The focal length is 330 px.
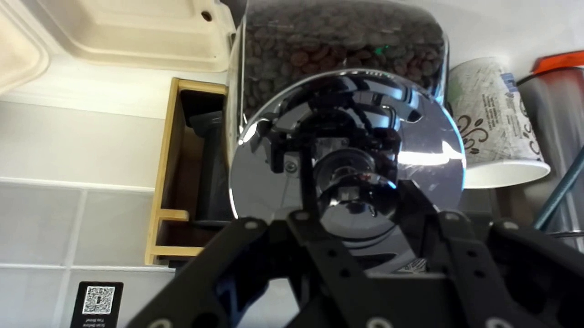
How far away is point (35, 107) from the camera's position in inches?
16.97

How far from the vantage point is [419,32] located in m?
0.198

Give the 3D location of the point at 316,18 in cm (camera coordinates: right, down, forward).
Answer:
(1.3, -8.6, 19.7)

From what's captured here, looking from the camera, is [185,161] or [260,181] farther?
[185,161]

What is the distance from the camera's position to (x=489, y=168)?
11.26 inches

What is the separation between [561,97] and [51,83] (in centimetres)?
53.7

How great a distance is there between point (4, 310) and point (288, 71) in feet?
1.464

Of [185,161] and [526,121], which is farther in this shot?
[185,161]

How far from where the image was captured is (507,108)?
0.294 meters

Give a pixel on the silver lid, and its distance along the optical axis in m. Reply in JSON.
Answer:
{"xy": [348, 120], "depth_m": 0.177}

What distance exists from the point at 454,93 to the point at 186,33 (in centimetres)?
25.9

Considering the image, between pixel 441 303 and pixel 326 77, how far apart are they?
120 millimetres

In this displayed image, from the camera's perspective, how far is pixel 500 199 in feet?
1.270

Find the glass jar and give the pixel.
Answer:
[337, 47]

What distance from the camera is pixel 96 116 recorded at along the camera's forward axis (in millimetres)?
442

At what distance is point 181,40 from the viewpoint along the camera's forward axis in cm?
29.4

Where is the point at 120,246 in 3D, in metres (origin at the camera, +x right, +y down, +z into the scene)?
(-0.221, 0.104, 0.424)

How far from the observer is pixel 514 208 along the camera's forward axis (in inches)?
14.44

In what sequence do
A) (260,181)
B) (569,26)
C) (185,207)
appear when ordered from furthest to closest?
(185,207), (569,26), (260,181)
